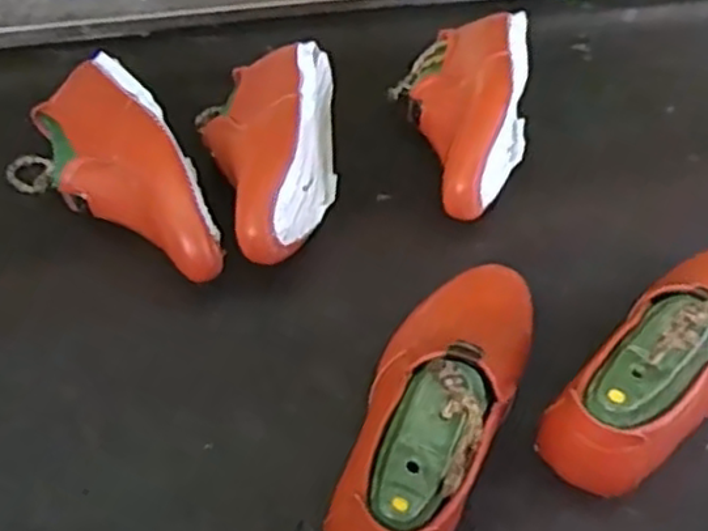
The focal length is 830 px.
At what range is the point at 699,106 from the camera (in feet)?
2.936

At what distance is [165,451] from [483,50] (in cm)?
47.4

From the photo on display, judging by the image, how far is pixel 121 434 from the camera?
1.770 ft

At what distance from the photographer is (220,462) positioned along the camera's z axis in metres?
0.550

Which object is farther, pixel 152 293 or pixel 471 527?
pixel 152 293

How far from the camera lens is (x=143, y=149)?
630mm

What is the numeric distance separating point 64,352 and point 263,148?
222 mm

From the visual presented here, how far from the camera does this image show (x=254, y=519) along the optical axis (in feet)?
1.723

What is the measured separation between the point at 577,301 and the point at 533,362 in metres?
0.084

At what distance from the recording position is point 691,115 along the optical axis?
881mm

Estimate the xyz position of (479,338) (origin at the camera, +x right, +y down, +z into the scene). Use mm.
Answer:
(84, 51, 592)

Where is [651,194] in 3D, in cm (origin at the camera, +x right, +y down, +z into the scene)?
(26.0, -6.2, 79.2)

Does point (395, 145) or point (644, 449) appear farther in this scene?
point (395, 145)

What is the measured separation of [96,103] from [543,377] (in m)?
0.420

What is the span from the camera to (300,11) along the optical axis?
2.965 ft

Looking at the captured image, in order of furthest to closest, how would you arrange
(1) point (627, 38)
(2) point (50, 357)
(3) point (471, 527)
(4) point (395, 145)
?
(1) point (627, 38) → (4) point (395, 145) → (2) point (50, 357) → (3) point (471, 527)

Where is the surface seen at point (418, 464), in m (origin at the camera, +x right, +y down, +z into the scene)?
(0.034, 0.115, 0.479)

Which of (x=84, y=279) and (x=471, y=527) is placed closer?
(x=471, y=527)

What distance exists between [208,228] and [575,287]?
0.987 feet

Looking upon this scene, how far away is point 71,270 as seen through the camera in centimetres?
65.6

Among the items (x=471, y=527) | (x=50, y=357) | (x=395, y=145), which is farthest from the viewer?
(x=395, y=145)

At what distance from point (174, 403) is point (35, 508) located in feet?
0.383

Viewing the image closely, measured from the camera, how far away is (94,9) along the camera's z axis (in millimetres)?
861
